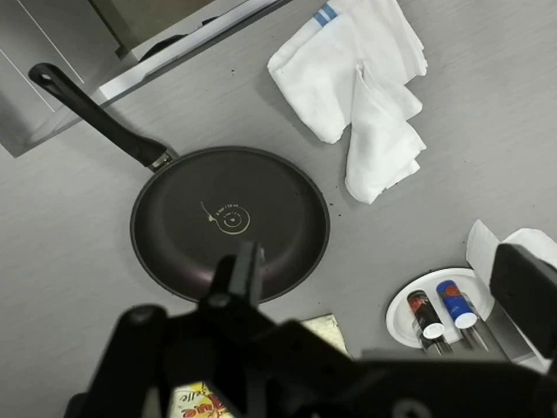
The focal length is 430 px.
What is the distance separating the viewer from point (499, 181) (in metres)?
0.724

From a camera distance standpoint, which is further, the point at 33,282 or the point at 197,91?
the point at 33,282

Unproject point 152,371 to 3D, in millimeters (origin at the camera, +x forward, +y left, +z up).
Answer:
(88, 26, -33)

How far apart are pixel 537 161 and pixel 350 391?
77.0cm

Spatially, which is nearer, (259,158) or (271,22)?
(271,22)

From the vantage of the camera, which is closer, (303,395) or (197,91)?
(303,395)

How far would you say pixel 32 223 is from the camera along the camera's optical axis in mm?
713

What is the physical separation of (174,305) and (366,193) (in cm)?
43.0

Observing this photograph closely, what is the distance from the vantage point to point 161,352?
0.095 m

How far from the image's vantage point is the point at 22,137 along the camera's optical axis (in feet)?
2.229

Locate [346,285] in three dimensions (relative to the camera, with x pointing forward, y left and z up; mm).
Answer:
(832, -133, -151)

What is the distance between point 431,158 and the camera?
2.269 ft

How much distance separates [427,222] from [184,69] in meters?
0.484

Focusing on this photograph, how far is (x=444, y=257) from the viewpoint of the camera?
0.809 m

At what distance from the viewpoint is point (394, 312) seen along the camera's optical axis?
33.12 inches

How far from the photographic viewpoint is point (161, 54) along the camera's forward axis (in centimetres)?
61.0

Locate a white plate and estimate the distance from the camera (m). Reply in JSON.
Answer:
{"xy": [398, 325], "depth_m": 0.872}

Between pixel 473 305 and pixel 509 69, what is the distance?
0.459m
